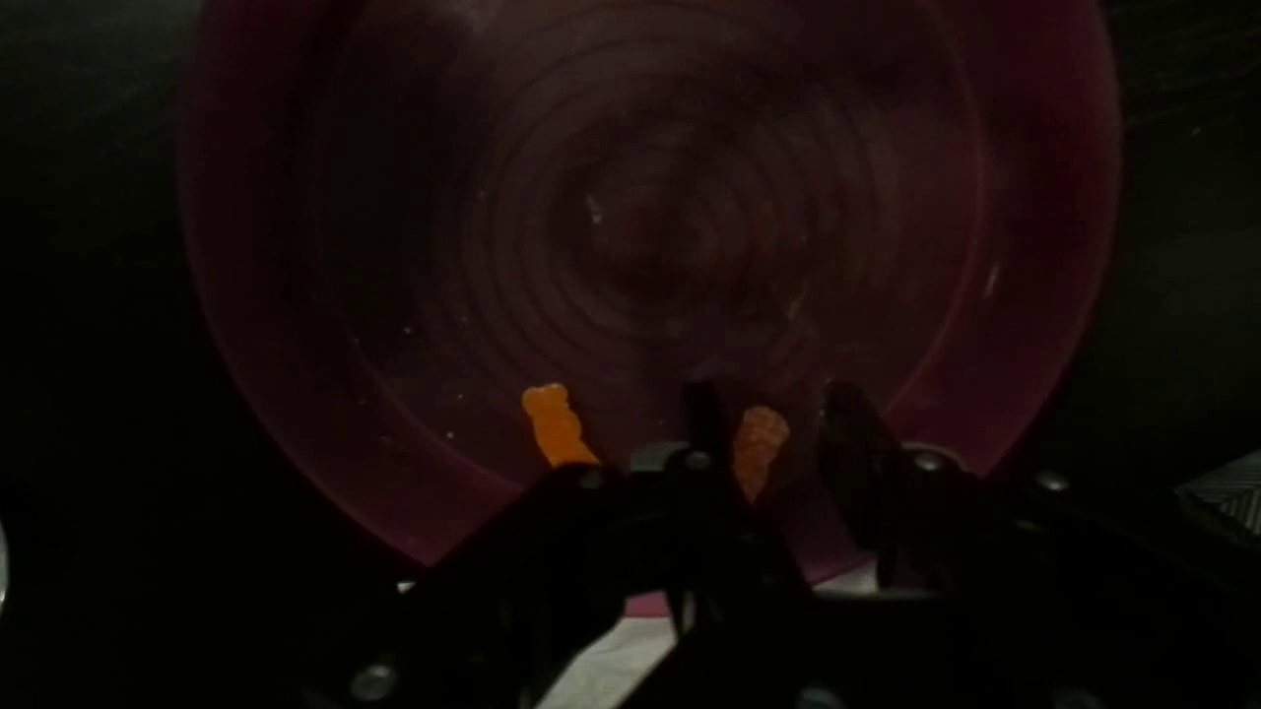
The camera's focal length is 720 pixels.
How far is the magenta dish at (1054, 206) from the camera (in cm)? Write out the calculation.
Physical size ~ 20.2 cm
Opposite edges: (197, 290), (1098, 290)
Size in pixels = 1098 - 197 = 901 px
Depth = focal length * physical size / size in pixels = 720 * 20.2 / 901 = 16.1 cm
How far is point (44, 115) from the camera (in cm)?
15.4
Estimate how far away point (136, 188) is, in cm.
16.1
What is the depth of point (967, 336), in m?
0.175
